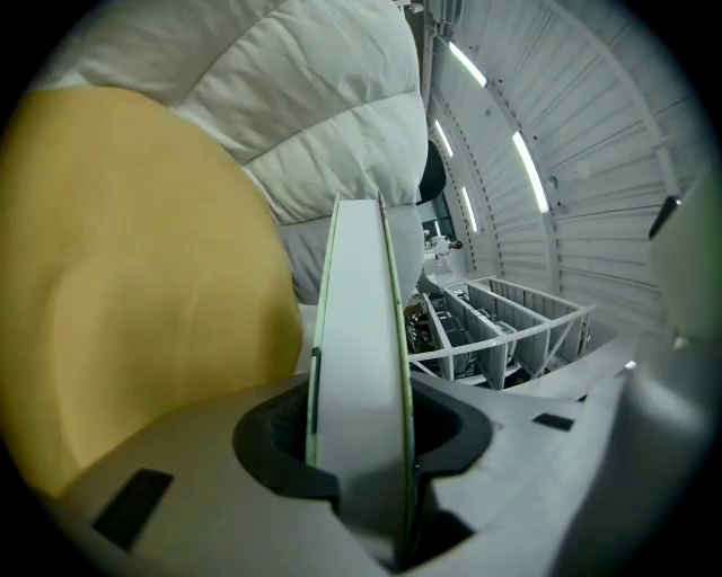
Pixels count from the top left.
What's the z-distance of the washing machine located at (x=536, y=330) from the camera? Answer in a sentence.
I can't spot any washing machine.

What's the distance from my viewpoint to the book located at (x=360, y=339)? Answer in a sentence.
It's roughly 9.4cm from the lens.

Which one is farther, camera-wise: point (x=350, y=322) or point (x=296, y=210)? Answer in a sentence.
I'd go with point (x=296, y=210).

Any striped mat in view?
No

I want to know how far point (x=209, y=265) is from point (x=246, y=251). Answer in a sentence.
It's about 5.3cm.

